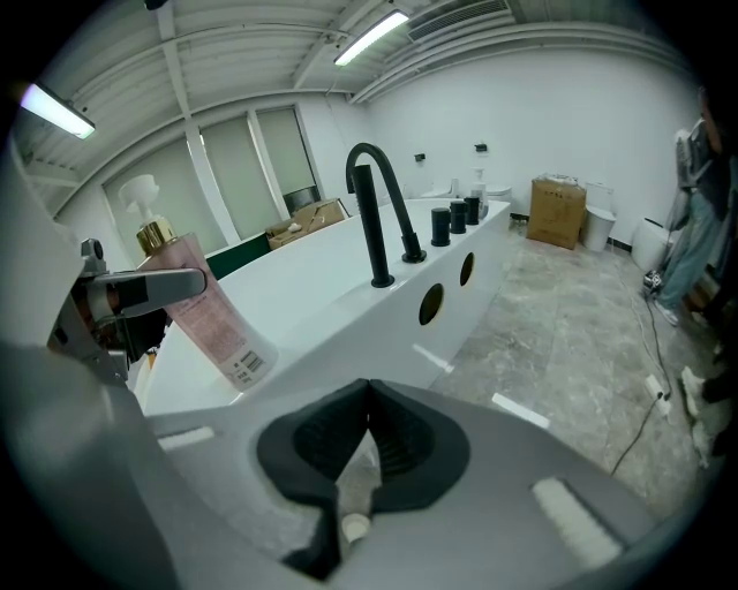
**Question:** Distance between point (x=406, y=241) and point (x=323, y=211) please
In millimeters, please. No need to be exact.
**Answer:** 1725 millimetres.

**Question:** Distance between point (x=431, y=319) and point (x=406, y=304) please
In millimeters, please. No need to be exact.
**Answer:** 146 millimetres.

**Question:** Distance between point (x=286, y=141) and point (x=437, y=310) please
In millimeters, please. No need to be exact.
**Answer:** 3773 millimetres.

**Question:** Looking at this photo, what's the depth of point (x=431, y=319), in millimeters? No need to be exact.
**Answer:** 440 millimetres.

